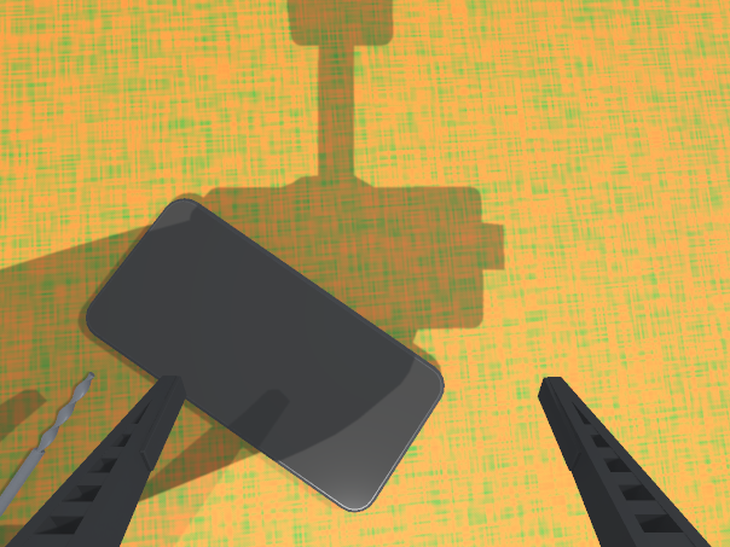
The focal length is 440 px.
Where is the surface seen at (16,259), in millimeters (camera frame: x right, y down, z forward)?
(-150, -6, 192)

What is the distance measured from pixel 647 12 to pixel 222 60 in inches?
8.27

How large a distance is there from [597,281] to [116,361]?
217 millimetres

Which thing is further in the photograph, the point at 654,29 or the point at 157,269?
the point at 654,29

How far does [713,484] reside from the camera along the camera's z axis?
19.3 centimetres

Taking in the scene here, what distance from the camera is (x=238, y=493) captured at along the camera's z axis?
0.606 feet

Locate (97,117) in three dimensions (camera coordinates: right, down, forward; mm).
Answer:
(-121, -70, 200)

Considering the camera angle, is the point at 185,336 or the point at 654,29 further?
the point at 654,29

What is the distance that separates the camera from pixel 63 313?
190mm

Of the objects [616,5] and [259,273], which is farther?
[616,5]

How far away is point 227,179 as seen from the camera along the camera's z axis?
199mm

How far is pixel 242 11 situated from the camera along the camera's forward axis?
208mm

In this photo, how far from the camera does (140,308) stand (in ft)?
0.60

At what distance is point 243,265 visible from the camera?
18.7 centimetres

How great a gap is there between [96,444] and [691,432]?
0.856 ft

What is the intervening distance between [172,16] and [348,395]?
0.630 ft

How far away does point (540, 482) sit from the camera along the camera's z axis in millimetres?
190
